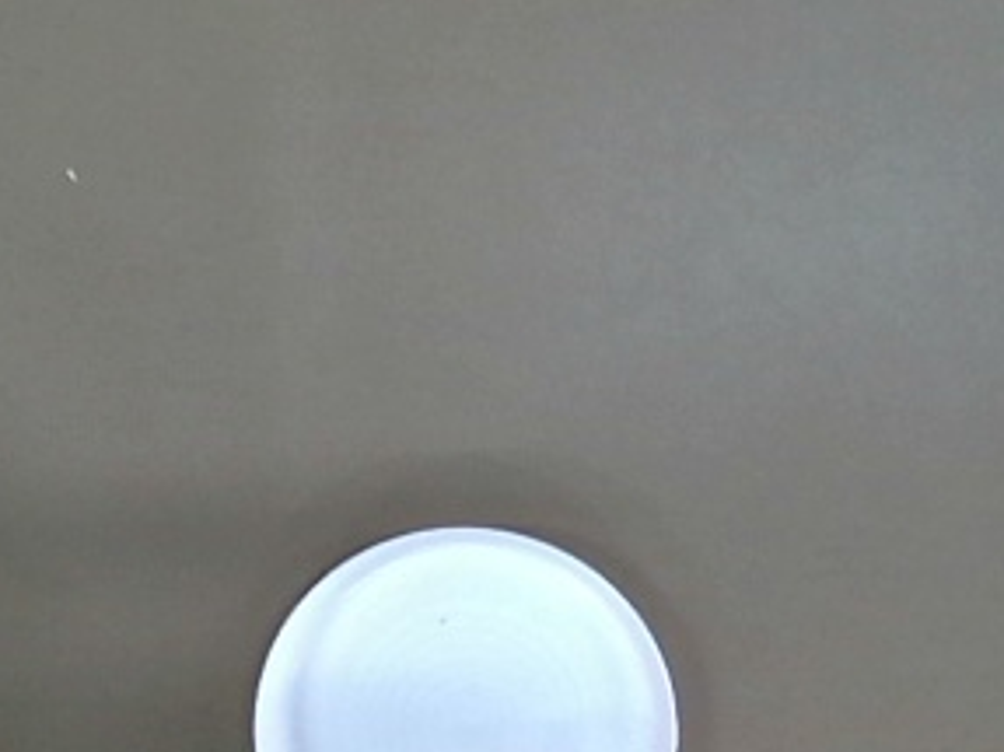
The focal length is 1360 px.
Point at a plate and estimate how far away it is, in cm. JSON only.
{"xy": [460, 676], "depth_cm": 60.2}
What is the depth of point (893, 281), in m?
0.579
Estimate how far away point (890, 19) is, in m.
0.562
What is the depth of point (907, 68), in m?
0.566
